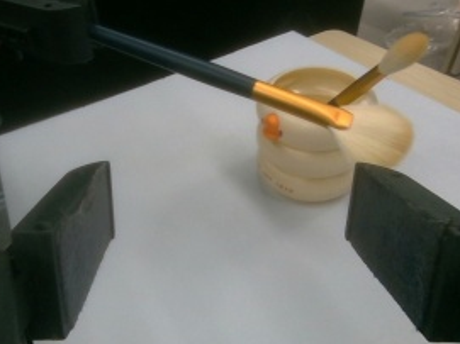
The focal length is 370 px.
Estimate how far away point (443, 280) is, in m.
0.068
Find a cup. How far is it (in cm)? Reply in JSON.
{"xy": [299, 166], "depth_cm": 31.8}
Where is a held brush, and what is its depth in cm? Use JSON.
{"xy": [219, 78], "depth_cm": 13.4}
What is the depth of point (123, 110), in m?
0.495
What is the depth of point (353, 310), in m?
0.273
